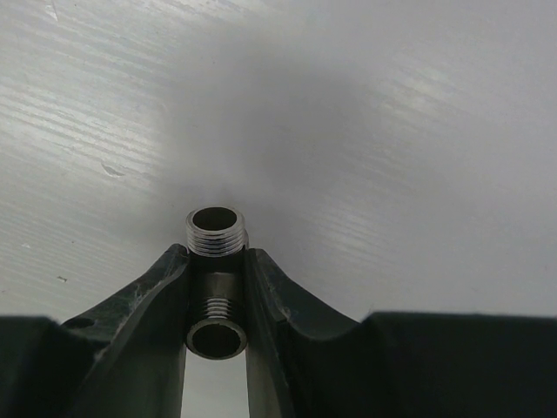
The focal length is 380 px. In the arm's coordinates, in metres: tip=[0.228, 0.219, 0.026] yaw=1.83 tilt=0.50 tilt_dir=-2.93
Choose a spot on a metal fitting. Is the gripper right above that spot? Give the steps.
Metal fitting: at (214, 224)
Going straight down, the gripper lands at: (217, 253)
Gap right in the image: about -0.002 m
Gap up in the image: about 0.017 m
Image right, in the arm's axes = (cos(yaw), sin(yaw)) = (cos(1.83), sin(1.83)) = (-0.256, 0.967)
Image up, in the arm's axes = (-sin(yaw), cos(yaw)) = (-0.967, -0.256)
Move = gap right * image right + gap up * image up = -0.002 * (-0.256, 0.967) + 0.017 * (-0.967, -0.256) = (-0.016, -0.006) m
Target = tip + move = (0.228, 0.219) + (-0.016, -0.006) = (0.212, 0.213) m
Length of the move = sqrt((-0.016)^2 + (-0.006)^2) = 0.017 m
Lined up (within 0.02 m)? 0.017 < 0.02, so yes
